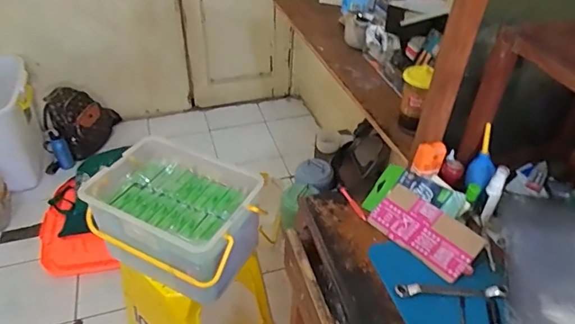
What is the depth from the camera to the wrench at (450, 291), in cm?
64.0
